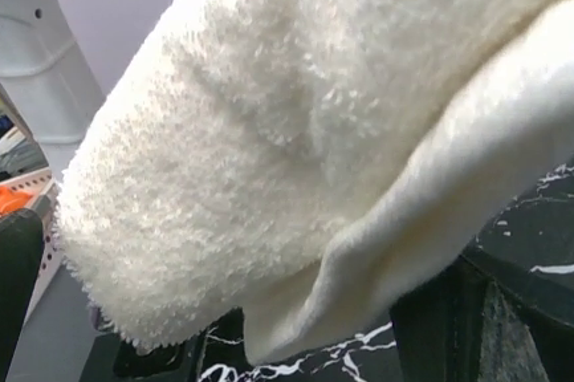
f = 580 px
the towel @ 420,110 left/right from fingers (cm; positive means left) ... -3
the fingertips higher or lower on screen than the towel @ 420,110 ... lower
